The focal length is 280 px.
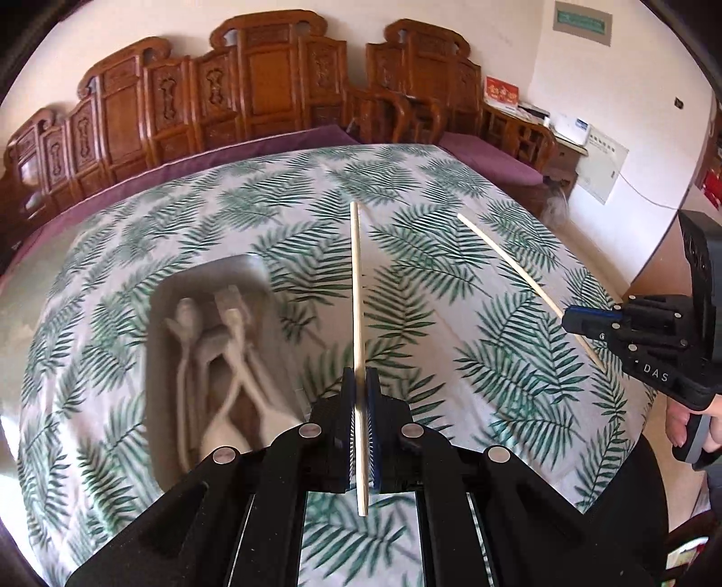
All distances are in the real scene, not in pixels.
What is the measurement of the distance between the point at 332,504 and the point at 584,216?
6.511ft

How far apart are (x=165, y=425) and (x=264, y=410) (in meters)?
0.085

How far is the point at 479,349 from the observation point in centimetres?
26.3

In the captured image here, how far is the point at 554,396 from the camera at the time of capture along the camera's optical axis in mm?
229

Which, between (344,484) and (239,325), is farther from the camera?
(239,325)

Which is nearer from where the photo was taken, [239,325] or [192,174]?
[239,325]

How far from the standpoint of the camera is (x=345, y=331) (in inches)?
10.53

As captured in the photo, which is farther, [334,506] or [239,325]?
[239,325]

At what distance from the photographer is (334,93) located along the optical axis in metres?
0.981

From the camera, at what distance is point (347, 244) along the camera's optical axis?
0.352m

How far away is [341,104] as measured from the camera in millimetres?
1022

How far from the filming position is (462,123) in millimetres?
1238

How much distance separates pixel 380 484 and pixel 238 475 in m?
0.040

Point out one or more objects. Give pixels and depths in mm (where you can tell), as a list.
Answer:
- wooden chopstick (357, 289)
- grey utensil tray (156, 316): 207 mm

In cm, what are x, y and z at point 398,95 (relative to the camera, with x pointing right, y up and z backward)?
(11.2, 62.9, -64.4)

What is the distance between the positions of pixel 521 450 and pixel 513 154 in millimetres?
1437

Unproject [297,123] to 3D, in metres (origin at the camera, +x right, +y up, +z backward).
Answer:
(-0.282, 0.817, -1.016)

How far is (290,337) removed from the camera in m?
0.259
